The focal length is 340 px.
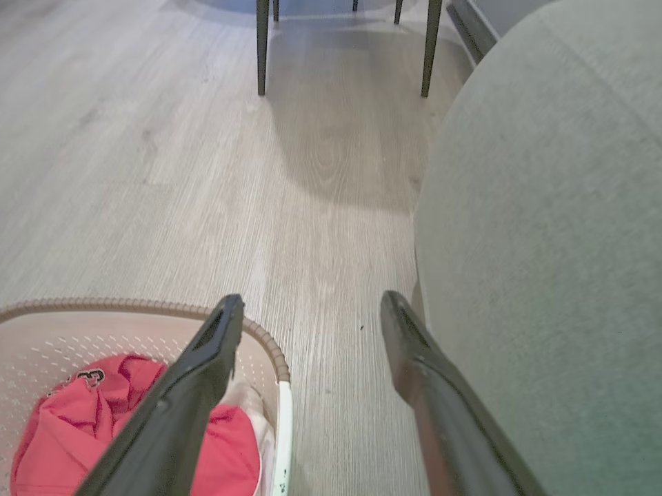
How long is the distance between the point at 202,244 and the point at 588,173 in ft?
1.563

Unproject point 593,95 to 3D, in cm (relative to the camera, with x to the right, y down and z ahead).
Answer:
(14.0, -8.2, 18.6)

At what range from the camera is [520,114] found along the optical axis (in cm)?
23.0

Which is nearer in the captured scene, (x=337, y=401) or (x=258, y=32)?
(x=337, y=401)

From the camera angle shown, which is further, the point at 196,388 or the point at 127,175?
the point at 127,175

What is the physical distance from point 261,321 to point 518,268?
1.061 feet

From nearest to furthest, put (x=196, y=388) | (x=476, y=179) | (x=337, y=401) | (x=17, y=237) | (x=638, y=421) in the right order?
1. (x=196, y=388)
2. (x=638, y=421)
3. (x=476, y=179)
4. (x=337, y=401)
5. (x=17, y=237)

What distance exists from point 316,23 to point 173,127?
0.643 meters

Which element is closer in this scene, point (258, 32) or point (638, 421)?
point (638, 421)

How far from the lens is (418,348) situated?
8.6 centimetres

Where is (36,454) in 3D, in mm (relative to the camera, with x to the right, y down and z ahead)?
(-265, 187, 281)

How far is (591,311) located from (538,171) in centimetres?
8.5

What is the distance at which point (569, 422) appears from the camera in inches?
6.27

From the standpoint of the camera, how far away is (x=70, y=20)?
1.101m

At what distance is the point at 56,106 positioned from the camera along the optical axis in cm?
76.2

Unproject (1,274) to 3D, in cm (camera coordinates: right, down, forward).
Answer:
(-50.0, 4.1, 47.2)

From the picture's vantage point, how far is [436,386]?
76 millimetres

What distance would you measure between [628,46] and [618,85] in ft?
0.111

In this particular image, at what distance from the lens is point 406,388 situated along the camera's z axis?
8.8cm

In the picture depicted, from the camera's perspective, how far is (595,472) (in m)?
0.143

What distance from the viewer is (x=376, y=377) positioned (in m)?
0.409

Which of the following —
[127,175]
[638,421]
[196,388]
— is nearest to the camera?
[196,388]
